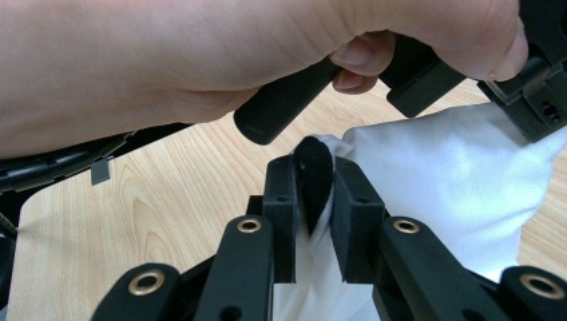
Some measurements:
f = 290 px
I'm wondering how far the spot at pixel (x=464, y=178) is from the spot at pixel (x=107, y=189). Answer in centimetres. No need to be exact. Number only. 36
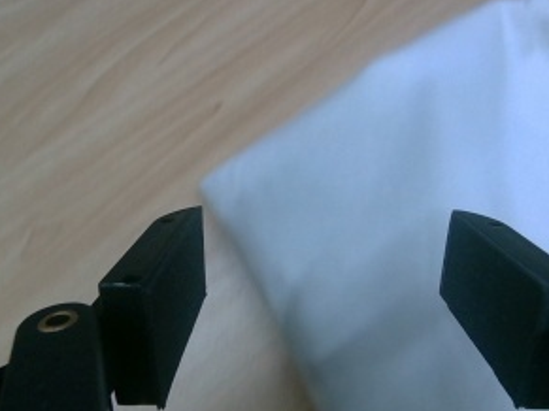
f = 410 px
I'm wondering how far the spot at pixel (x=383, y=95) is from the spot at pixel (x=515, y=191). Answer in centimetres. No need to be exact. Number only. 7
